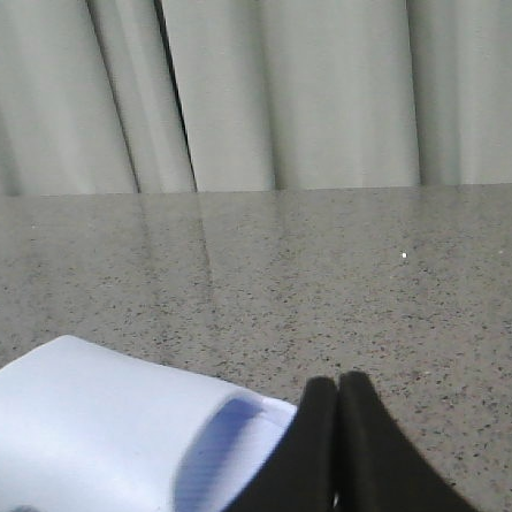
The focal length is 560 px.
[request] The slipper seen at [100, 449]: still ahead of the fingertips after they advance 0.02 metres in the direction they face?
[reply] Yes.
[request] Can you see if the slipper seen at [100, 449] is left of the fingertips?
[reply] Yes.
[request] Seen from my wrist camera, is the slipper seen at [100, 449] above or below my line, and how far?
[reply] 0.051 metres down.
